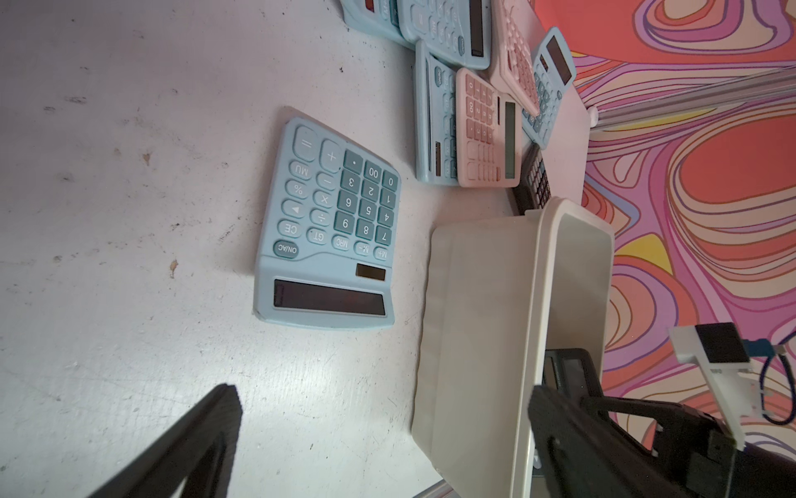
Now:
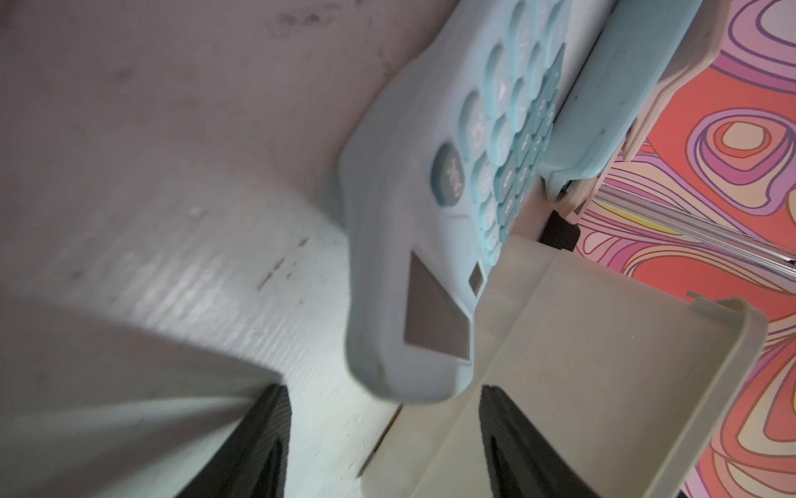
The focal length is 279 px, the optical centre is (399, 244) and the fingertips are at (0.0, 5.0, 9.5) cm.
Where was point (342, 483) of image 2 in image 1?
[392, 435]
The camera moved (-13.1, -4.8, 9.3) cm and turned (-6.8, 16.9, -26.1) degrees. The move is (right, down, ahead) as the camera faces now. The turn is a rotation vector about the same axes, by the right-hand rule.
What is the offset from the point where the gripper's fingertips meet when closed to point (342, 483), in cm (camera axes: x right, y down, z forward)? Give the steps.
In image 1: (392, 435)
Lens distortion: small
With the camera's turn undone = (392, 435) rotated by (6.8, -16.9, 26.1) degrees = (232, 365)
Disparity in y = 365 - 483 = -118 px
Pixels from centre = 365 - 244 = 121 px
Depth = (focal length × move down - pixels from centre × move ahead) / disparity = (279 × (-4.8) - 121 × 9.3) / (-118) = (-1339.2 - 1125.3) / (-118) = -2464.5 / (-118) = 20.9 cm
Right of the camera ≈ -4.3 cm
Down from the camera ≈ 16.8 cm
Offset = (right, down, depth) - fingertips = (-4.3, 16.8, 20.9) - (0.0, 5.0, 9.5) = (-4.3, 11.8, 11.4) cm
If I closed now, would that point be between the fingertips? no
